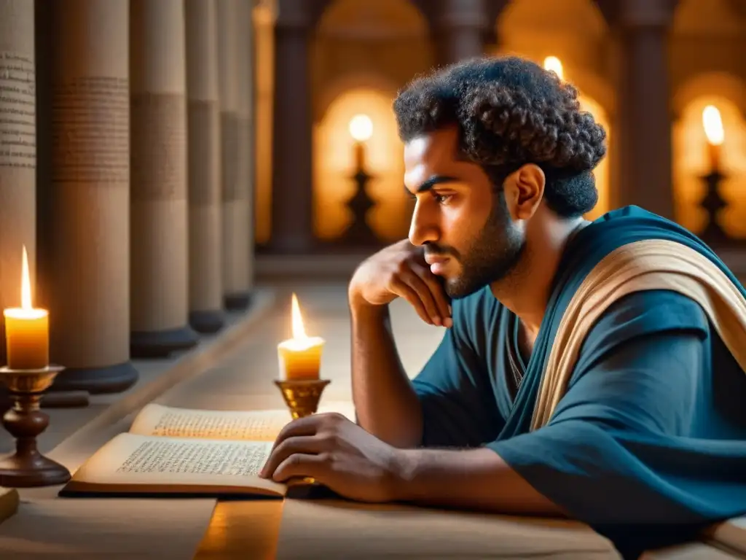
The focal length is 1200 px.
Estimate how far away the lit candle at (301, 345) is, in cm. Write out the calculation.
Edge pixels: (295, 294), (284, 381)
Physical size ~ 24.1 cm
Size in the image = sqrt((295 - 284)**2 + (381 - 294)**2) = 88 px
Distance = focal length * physical size / size in the image = 1200 * 24.1 / 88 = 328.6 cm
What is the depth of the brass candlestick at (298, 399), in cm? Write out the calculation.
Edge pixels: (273, 382), (330, 382)
Physical size ~ 15.6 cm
Size in the image = 330 - 273 = 57 px
Distance = focal length * physical size / size in the image = 1200 * 15.6 / 57 = 328.4 cm
